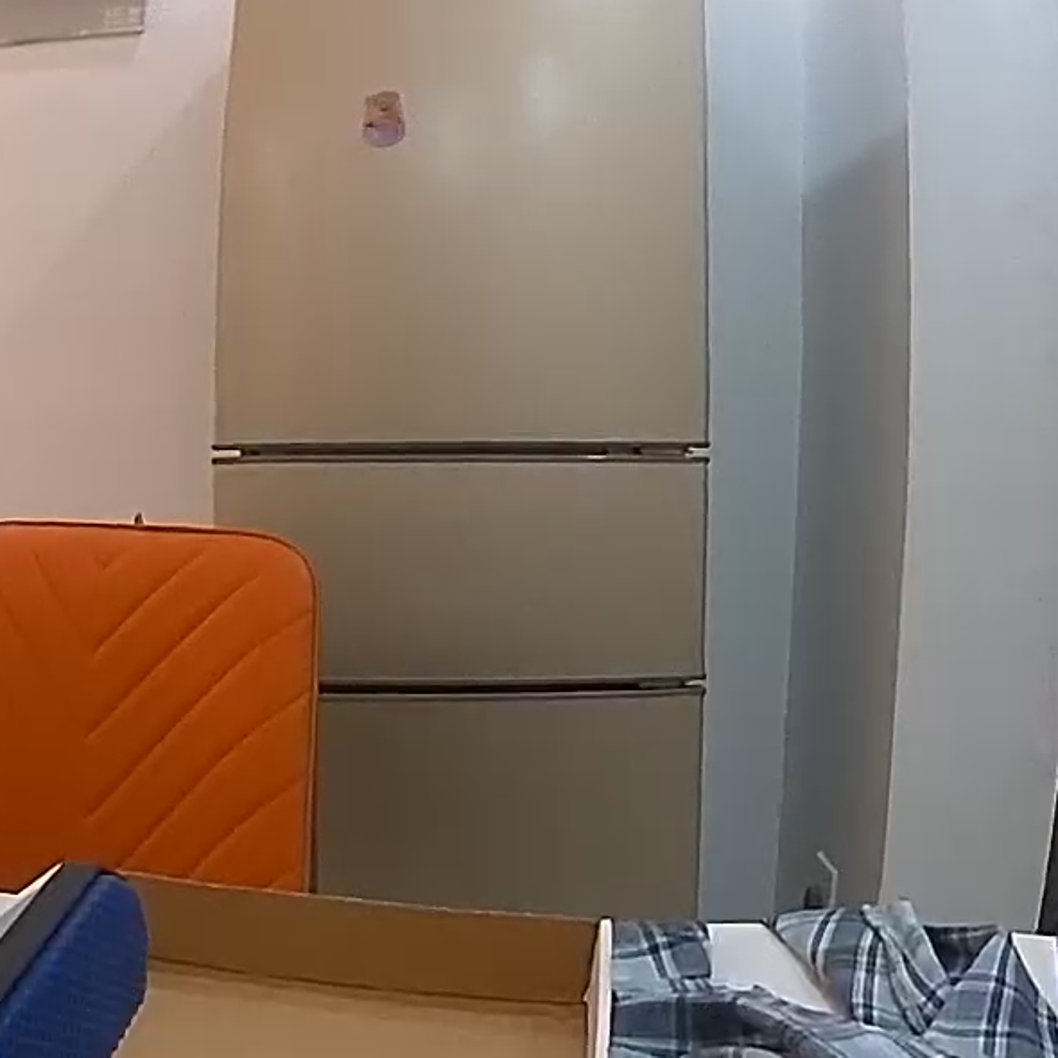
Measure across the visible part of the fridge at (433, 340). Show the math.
Physical span ≈ 50.8 cm
Edges: (218, 337), (705, 344)
Span in the image = √((705 - 218)² + (344 - 337)²) = 487 px
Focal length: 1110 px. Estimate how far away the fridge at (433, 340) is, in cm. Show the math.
Depth = focal length · physical span / span in the image = 1110 · 50.8 / 487 = 115.8 cm
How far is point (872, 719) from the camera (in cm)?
133.6
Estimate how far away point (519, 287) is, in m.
1.107
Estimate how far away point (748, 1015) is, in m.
0.372
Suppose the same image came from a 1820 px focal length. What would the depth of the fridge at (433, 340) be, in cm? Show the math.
Depth = focal length · physical span / span in the image = 1820 · 50.8 / 487 = 189.8 cm
